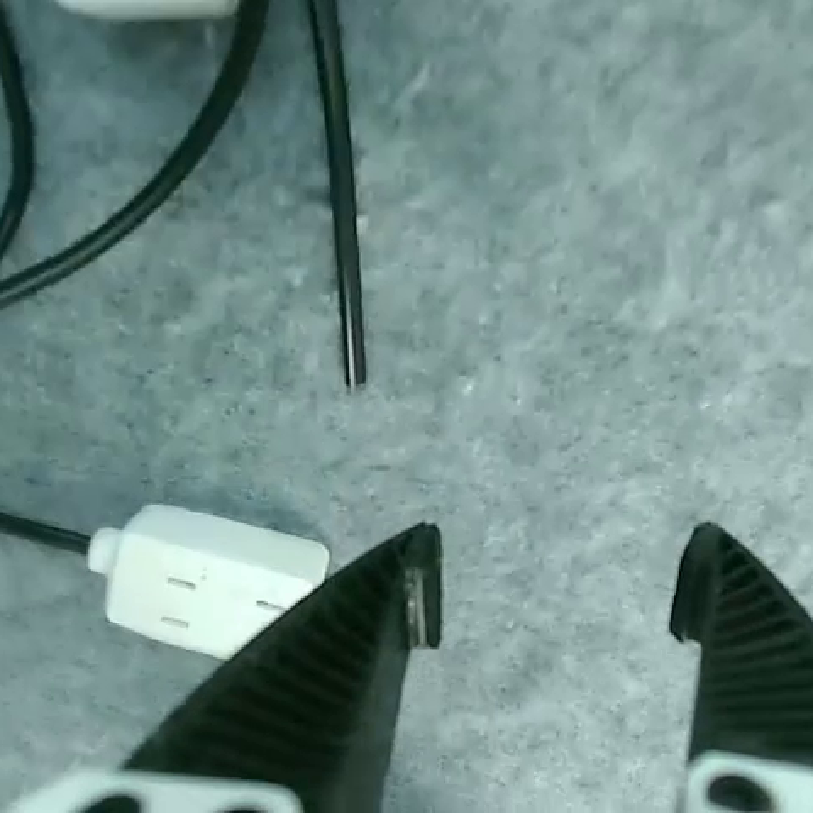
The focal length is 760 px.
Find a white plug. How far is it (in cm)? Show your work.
Location: (200, 583)
Opposite edges: (185, 647), (218, 517)
Span in the image = √((218 − 185)² + (647 − 517)²) = 134 px
Real span ≈ 3.2 cm
Distance from the camera = focal length × real span / span in the image = 760 × 3.2 / 134 = 18.1 cm
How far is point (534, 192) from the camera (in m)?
0.166
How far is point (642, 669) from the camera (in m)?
0.215
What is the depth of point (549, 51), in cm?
15.6
